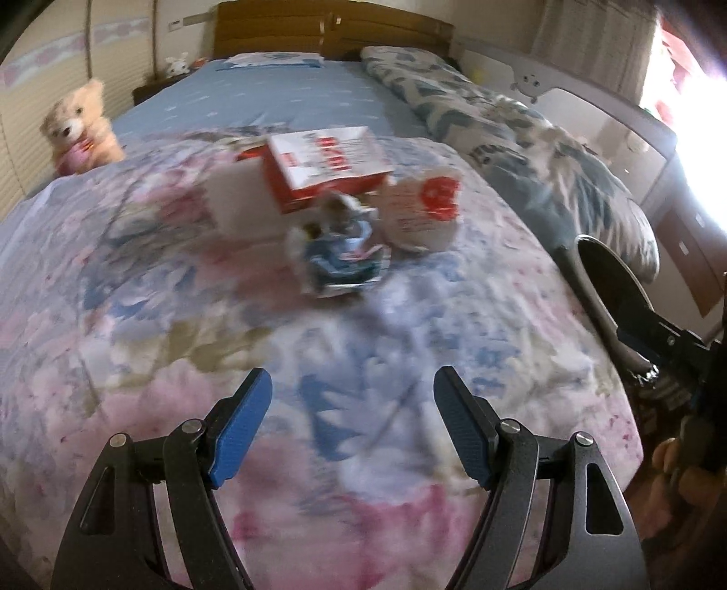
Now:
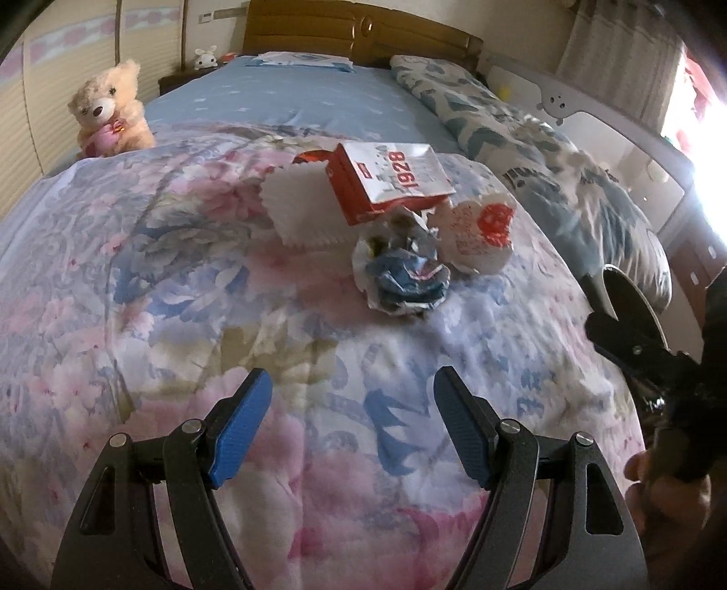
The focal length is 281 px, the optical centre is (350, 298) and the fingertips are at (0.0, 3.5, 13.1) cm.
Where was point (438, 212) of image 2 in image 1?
[380, 193]
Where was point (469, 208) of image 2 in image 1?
[408, 184]
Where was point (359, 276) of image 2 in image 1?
[296, 264]
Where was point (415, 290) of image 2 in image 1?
[350, 272]
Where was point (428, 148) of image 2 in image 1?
[365, 130]
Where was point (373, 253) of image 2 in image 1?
[307, 240]
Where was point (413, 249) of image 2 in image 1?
[346, 231]
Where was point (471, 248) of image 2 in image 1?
[414, 225]
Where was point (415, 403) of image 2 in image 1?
[352, 387]
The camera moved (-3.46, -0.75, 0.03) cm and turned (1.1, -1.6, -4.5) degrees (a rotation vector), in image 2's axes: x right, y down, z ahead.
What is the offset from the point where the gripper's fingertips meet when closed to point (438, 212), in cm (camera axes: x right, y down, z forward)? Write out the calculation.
Match in image 1: (380, 193)
Lens distortion: too large to triangulate
Estimated depth ~ 19.5 cm
Right of the camera ~ 6.6 cm
Down from the camera ~ -6.4 cm
Offset = (right, down, depth) - fingertips = (6.6, -6.4, 19.5) - (0.0, 3.5, 13.1) = (6.6, -9.9, 6.4) cm
Between the fingers? no
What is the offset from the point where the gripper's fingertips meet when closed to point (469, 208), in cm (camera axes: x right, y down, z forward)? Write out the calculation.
Match in image 1: (408, 184)
Lens distortion: too large to triangulate
Estimated depth ~ 18.8 cm
Right of the camera ~ 8.8 cm
Down from the camera ~ -6.7 cm
Offset = (right, down, depth) - fingertips = (8.8, -6.7, 18.8) - (0.0, 3.5, 13.1) = (8.8, -10.2, 5.7) cm
Between the fingers? no
